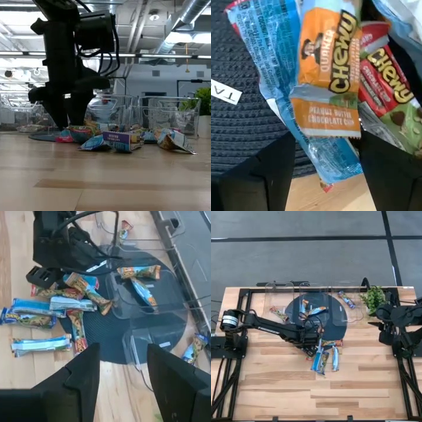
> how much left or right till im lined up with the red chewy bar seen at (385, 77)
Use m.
right: 0.029
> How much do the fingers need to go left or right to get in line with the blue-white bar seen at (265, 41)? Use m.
left: 0.031
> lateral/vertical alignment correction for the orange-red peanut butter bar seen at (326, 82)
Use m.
left: 0.003, up: 0.038
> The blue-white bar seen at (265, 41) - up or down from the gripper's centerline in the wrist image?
up
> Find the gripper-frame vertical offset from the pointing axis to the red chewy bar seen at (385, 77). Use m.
up: 0.037
